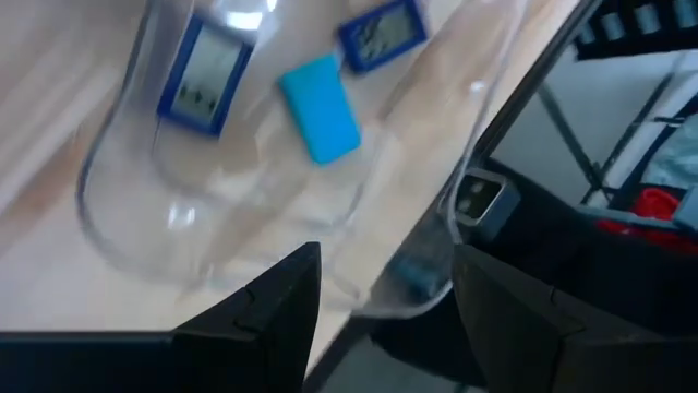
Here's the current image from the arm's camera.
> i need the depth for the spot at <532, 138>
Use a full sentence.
The distance from the camera to the spot at <532, 138> comes out to 67 in.
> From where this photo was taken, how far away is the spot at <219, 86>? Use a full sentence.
The spot at <219, 86> appears at a camera distance of 8 in.
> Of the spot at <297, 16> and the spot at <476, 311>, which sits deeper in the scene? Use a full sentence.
Of the spot at <297, 16> and the spot at <476, 311>, the one sitting further away is the spot at <297, 16>.
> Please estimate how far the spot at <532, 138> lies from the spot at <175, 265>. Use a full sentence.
A string stretched from the spot at <532, 138> to the spot at <175, 265> would measure 71 in.
